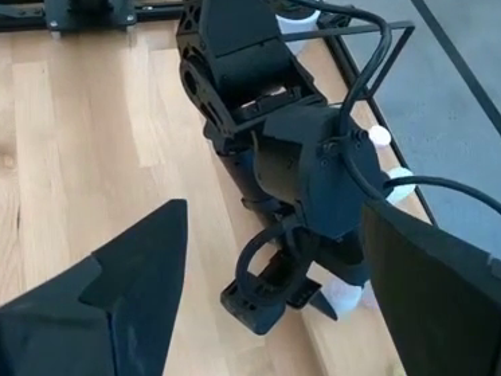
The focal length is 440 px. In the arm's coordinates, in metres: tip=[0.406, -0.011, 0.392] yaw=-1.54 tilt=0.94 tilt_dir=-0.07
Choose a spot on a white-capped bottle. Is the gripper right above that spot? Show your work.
White-capped bottle: at (348, 300)
Going straight down, the gripper lands at: (182, 370)
Offset right in the image ~ 0.136 m
Offset up in the image ~ 0.048 m
Image right, in the arm's axes = (cos(yaw), sin(yaw)) = (cos(-1.54), sin(-1.54)) = (0.031, -1.000)
Image up, in the arm's axes = (-sin(yaw), cos(yaw)) = (1.000, 0.031)
Move = offset right * image right + offset up * image up = 0.136 * (0.031, -1.000) + 0.048 * (1.000, 0.031) = (0.052, -0.135) m
Goal = tip + move = (0.406, -0.011) + (0.052, -0.135) = (0.458, -0.146) m
Distance to move = sqrt(0.052**2 + (-0.135)**2) = 0.145 m
Lined up (within 0.02 m)? 0.145 >= 0.02, so no
